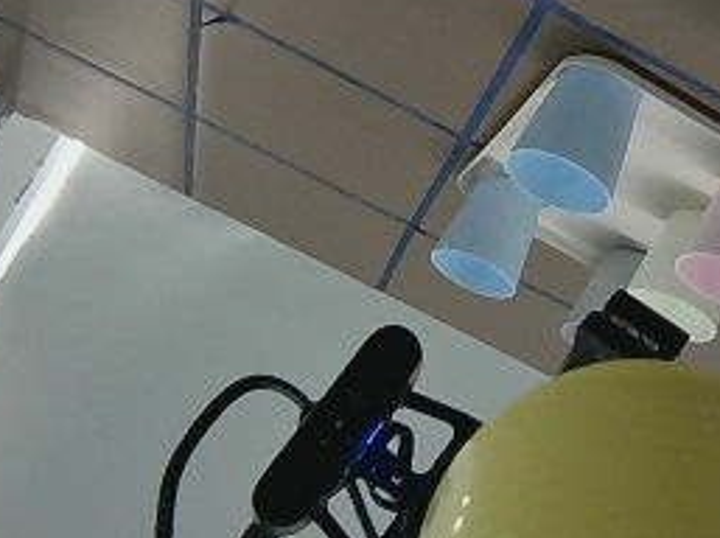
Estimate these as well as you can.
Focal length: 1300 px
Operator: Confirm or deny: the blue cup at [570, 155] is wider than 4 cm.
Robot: yes
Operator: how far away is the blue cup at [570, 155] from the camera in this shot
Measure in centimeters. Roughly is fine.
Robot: around 84 cm
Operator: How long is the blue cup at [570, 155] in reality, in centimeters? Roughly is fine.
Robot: around 10 cm
